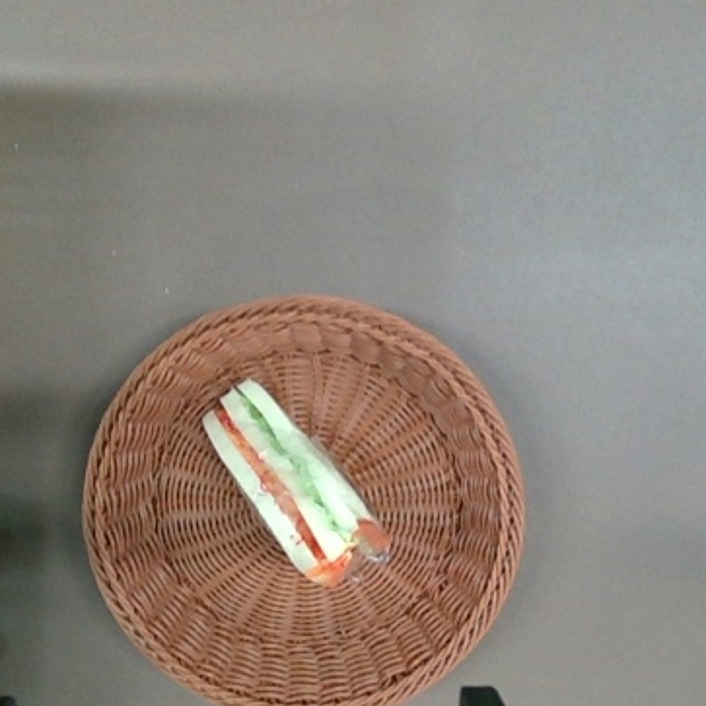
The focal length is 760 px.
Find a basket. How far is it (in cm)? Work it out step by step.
Pixel: (203, 590)
Endpoints: (84, 508), (524, 508)
Span in the image = 524 - 84 = 440 px
True span ≈ 29.4 cm
Distance = focal length × true span / span in the image = 760 × 29.4 / 440 = 50.8 cm
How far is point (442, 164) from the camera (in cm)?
51.9
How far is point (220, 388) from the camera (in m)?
0.531
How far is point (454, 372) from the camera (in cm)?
48.8
